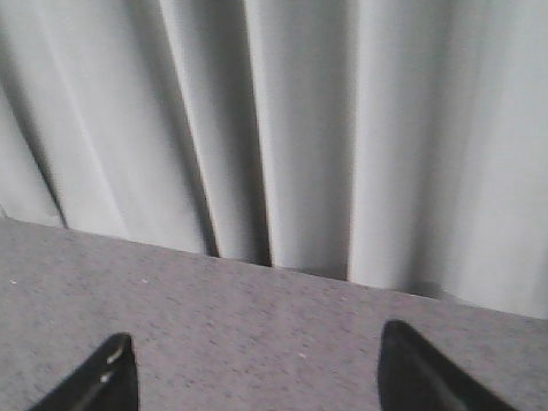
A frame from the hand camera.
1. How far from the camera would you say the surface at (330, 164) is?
around 53.5 centimetres
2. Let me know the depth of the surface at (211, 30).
around 48.0 centimetres
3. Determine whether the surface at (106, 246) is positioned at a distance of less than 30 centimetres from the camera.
no
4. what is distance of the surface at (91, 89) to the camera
around 53.3 centimetres
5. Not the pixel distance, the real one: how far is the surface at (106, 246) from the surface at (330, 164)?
around 28.1 centimetres
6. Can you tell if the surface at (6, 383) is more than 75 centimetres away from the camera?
no
